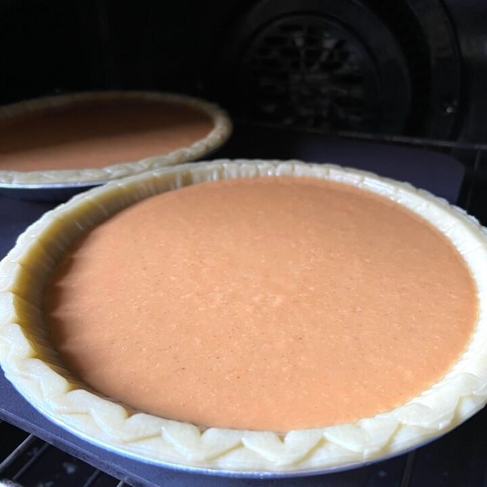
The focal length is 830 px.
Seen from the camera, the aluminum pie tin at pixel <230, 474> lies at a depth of 37.0 centimetres.
